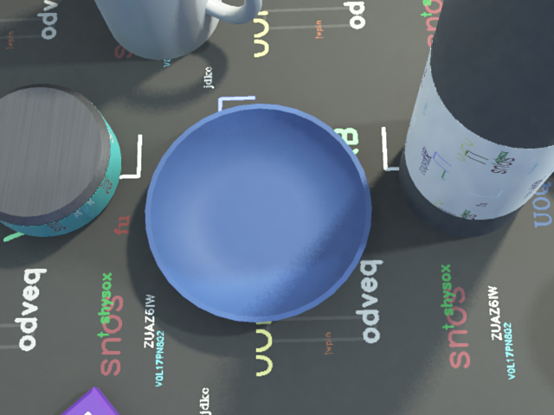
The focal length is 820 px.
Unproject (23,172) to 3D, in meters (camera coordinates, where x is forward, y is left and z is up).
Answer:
(0.460, 0.141, 0.019)

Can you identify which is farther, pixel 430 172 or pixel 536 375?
pixel 536 375

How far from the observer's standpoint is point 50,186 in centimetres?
45.7

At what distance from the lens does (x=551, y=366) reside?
1.475 ft

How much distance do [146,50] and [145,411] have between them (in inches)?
8.40

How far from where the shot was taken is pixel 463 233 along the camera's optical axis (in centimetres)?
46.3

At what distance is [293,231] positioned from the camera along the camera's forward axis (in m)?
0.47

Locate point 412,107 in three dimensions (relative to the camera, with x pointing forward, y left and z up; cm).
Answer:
(49.5, -8.2, 6.0)

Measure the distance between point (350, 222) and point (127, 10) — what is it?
0.560 ft

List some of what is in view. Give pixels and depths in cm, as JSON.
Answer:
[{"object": "can", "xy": [41, 160], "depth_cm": 46.1}, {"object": "bowl", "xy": [258, 213], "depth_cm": 47.8}]

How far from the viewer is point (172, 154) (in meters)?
0.47

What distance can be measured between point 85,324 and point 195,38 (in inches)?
7.19

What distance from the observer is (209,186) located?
484mm

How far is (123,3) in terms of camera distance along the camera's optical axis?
17.68 inches

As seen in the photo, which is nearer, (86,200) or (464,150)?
(464,150)

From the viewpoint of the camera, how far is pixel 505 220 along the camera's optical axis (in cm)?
45.0

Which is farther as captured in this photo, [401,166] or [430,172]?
[401,166]

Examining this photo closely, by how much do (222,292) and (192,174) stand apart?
0.07m
